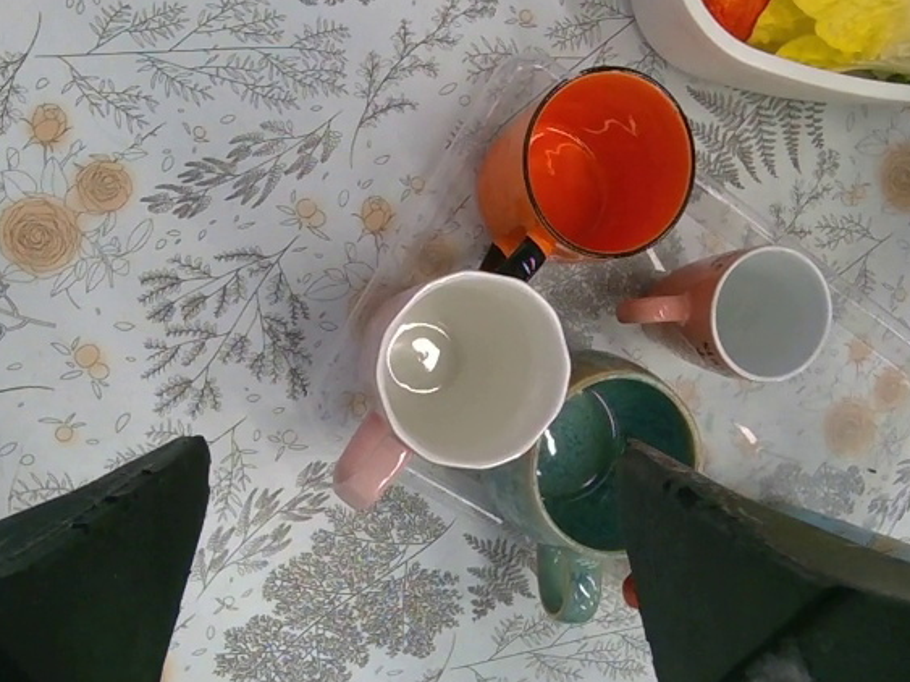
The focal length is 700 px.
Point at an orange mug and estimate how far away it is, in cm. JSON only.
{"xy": [587, 168], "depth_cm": 40.3}
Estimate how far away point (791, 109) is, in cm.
44.0
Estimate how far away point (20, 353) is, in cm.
35.5
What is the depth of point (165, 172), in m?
0.364
